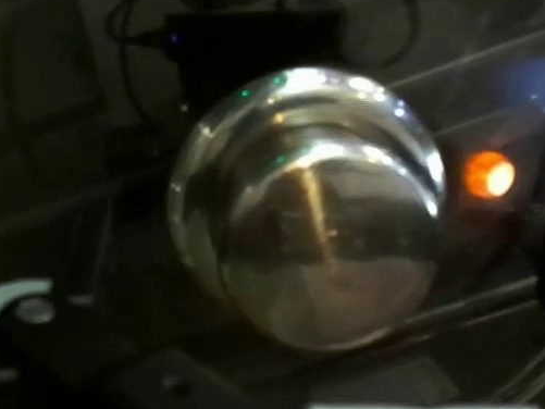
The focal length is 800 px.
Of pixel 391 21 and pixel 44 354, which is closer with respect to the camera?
pixel 44 354

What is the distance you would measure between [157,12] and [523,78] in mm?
95

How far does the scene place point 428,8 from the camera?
0.654ft

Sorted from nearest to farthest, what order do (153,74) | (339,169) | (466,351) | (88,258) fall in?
(88,258) < (339,169) < (153,74) < (466,351)

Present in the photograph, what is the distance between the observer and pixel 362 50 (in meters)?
0.20

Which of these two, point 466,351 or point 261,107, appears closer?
point 261,107

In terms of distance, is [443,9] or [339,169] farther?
[443,9]

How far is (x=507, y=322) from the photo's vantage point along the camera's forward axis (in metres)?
0.23

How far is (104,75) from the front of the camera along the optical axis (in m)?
0.19

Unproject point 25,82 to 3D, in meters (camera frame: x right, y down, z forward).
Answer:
(-0.060, -0.030, 0.188)

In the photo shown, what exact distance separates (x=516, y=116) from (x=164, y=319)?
0.11 meters

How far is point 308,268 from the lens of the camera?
15.4cm

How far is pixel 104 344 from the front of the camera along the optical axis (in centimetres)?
10.6

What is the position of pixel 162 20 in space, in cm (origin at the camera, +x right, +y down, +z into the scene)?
(-2.7, -4.5, 19.0)

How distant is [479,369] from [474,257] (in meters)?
0.03

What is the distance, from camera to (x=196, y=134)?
0.17 meters

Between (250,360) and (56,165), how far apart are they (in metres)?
0.08

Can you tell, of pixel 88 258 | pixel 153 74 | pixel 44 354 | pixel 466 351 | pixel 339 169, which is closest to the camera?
pixel 44 354

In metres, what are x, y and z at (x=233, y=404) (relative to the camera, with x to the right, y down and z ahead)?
(-0.005, 0.022, 0.091)

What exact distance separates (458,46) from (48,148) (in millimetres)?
106

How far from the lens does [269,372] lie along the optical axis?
242mm

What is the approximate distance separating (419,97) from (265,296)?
7.9 centimetres

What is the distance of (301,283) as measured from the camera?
15.5 centimetres
